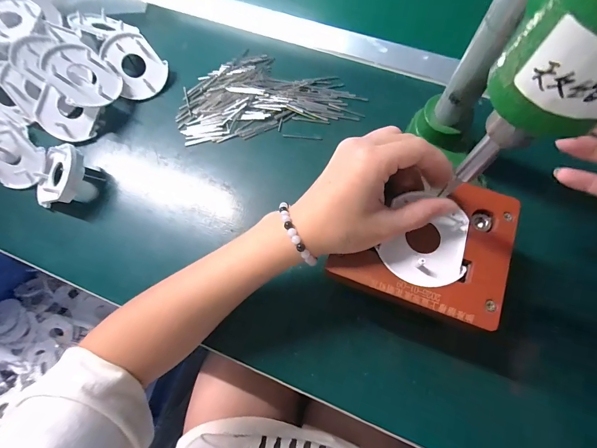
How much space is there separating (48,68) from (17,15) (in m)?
0.129

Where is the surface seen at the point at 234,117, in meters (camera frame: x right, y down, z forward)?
(-0.071, -0.119, 0.346)

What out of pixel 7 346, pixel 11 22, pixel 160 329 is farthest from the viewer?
pixel 7 346

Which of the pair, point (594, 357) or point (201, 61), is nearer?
point (594, 357)

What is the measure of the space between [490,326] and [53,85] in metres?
0.456

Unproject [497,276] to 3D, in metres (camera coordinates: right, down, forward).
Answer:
(0.137, 0.036, 0.214)

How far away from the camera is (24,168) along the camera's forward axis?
1.060 ft

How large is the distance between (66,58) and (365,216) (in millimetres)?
353

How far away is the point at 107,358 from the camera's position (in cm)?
22.2

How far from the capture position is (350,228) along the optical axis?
19.7cm

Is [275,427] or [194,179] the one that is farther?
[275,427]

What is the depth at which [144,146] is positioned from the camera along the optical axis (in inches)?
13.58

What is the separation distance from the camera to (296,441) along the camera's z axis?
14.20 inches

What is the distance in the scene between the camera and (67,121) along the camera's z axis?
345 mm

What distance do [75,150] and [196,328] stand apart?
218 millimetres

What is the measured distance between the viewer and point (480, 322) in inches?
8.08

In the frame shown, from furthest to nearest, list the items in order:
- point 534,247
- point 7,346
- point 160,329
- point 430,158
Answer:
point 7,346 > point 534,247 > point 160,329 > point 430,158

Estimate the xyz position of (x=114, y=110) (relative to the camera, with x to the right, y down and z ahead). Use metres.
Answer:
(-0.210, -0.129, 0.354)

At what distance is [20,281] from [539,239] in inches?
34.41

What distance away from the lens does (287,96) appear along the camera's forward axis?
1.144 ft

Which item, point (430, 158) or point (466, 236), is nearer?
point (430, 158)

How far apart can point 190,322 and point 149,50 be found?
0.312m

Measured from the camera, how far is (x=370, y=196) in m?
0.190
